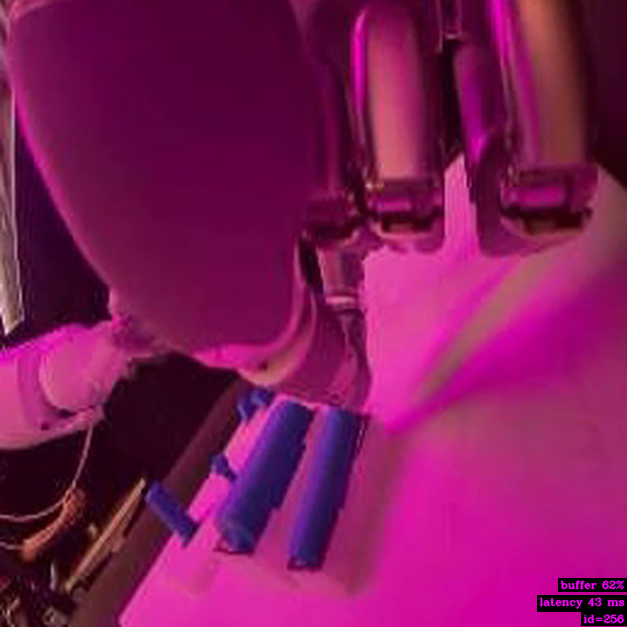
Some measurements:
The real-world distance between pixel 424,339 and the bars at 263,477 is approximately nine centimetres.
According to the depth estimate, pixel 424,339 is sixteen centimetres from the camera.
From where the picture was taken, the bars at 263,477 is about thirteen centimetres away.
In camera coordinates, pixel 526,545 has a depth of six centimetres.
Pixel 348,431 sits twelve centimetres from the camera.
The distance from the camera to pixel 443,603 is seven centimetres.
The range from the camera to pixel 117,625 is twenty-two centimetres.
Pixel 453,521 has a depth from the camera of eight centimetres.
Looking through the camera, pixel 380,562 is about nine centimetres away.
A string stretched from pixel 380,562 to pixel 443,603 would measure three centimetres.
